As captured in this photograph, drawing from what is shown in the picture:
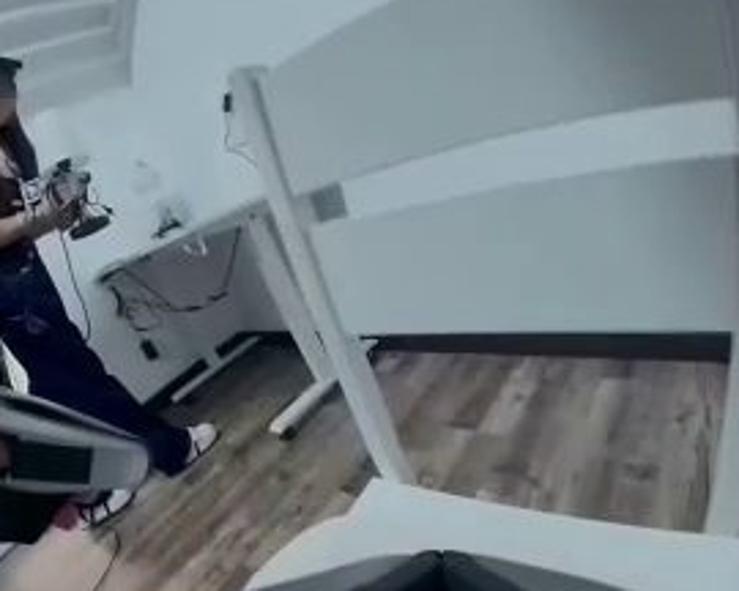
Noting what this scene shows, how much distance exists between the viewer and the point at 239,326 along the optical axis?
2600mm

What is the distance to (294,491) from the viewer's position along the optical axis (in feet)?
4.03

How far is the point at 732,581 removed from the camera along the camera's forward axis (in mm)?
193

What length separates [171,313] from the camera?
2276 millimetres

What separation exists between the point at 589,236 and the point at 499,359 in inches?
50.73

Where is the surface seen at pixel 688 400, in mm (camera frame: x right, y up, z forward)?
(851, -266, 880)

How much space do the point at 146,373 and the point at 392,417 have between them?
5.047ft

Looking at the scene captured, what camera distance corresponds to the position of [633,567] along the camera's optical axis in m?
0.25

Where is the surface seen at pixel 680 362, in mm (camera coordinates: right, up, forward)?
(937, -184, 1024)

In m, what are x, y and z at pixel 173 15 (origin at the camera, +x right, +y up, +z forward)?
(-0.916, 1.287, 1.693)

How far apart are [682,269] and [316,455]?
4.382 feet

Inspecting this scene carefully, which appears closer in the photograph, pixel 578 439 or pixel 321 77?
pixel 321 77

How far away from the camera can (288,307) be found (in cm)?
157.0

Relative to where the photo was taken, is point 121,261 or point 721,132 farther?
point 121,261

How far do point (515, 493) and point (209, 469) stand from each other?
3.997ft

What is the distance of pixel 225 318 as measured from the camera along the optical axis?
2521mm

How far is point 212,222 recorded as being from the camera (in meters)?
1.21

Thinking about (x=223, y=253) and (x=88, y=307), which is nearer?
(x=88, y=307)

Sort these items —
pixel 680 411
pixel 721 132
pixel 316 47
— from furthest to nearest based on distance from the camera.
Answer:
pixel 680 411 → pixel 721 132 → pixel 316 47

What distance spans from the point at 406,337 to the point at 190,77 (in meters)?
1.56

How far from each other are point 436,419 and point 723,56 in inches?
48.62

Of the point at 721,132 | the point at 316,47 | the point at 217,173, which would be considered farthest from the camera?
the point at 217,173

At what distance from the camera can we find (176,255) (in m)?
2.31
